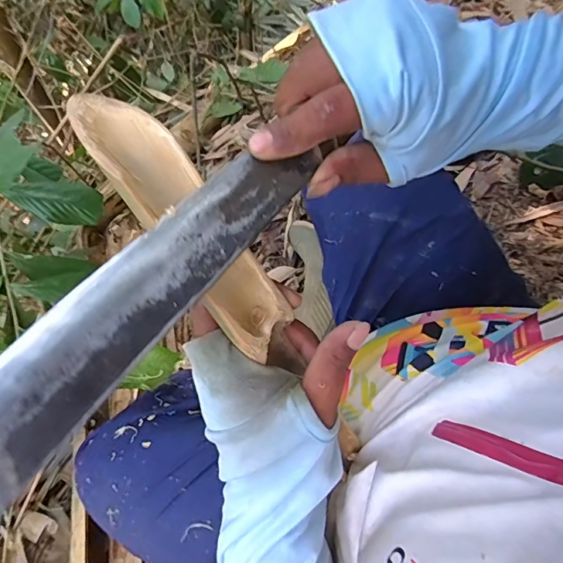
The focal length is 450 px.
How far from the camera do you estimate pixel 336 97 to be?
210 millimetres

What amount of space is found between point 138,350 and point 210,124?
3.963ft

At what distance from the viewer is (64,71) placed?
1773mm

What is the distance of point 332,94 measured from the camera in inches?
8.28

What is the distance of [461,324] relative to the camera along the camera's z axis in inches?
14.69

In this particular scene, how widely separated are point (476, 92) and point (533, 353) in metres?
0.151

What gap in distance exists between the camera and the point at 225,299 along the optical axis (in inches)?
9.85

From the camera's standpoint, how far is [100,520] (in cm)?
53.0

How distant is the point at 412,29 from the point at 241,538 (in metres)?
0.293

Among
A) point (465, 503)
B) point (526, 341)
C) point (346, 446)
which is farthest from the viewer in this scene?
point (346, 446)

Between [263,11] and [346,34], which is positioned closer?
[346,34]

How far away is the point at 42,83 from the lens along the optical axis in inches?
69.44

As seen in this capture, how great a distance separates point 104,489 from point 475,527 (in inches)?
17.70

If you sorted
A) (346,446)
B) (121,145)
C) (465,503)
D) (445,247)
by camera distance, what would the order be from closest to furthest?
1. (121,145)
2. (465,503)
3. (346,446)
4. (445,247)

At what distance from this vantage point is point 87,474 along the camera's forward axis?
1.774 ft

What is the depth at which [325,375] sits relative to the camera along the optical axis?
0.826 feet

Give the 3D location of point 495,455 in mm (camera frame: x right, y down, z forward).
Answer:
(114, 92, 239)

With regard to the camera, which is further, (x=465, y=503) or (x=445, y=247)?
(x=445, y=247)

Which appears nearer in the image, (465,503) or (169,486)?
(465,503)

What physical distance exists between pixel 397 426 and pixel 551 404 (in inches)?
4.20

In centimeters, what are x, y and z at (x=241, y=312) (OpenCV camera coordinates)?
(-2.3, 1.8, 25.6)

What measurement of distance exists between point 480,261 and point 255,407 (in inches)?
12.89

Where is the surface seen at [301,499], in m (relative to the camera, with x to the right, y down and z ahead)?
(0.011, 0.125, 0.257)
